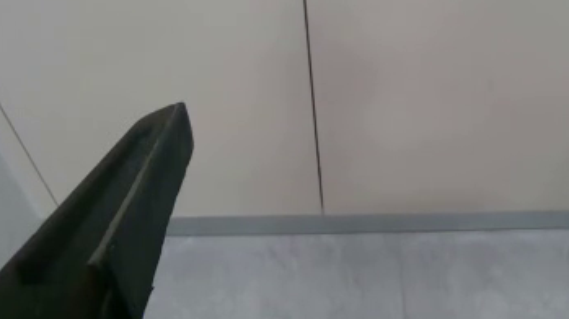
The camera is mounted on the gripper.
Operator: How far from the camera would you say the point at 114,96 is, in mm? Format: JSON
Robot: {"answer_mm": 716}
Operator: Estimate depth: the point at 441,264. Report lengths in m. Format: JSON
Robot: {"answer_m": 0.895}
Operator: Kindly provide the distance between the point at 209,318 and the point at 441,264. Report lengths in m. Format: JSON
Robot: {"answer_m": 0.396}
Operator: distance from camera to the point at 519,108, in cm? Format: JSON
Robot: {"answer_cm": 68.1}
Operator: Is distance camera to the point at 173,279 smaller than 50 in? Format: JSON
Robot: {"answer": true}
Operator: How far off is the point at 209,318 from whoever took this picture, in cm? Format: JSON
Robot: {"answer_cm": 88.9}
